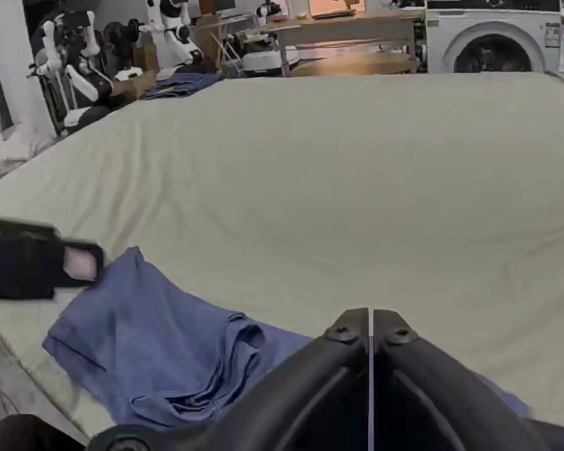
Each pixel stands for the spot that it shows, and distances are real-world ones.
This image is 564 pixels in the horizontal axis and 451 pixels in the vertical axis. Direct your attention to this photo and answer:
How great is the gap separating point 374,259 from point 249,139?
430 mm

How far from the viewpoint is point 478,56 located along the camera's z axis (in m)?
1.154

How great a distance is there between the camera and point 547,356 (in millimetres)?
205

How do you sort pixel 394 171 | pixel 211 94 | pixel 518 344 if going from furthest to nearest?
pixel 211 94, pixel 394 171, pixel 518 344

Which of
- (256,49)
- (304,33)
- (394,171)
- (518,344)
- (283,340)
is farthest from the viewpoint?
(256,49)

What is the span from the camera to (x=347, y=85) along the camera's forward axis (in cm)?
93.7

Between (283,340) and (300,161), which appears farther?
(300,161)

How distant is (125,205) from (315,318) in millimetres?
399

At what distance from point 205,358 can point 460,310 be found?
219mm

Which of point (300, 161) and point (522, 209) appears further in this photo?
point (300, 161)

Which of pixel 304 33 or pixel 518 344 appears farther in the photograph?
pixel 304 33

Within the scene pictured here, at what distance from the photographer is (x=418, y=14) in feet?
3.944

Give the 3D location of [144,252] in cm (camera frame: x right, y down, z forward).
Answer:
(-18.2, 4.0, 44.3)

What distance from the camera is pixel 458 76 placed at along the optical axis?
85.9 centimetres

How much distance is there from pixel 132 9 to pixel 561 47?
5341mm

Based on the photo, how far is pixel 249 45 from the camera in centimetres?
381.4

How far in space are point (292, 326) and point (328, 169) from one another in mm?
290

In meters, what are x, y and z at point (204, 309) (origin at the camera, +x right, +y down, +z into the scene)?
(-0.075, 0.080, 0.324)

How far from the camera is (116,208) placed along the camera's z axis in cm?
55.6

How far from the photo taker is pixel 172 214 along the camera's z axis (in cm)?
50.7

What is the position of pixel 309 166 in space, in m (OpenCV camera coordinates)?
(0.043, -0.093, 0.546)

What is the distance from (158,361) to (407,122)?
0.581 metres

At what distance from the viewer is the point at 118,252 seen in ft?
1.488
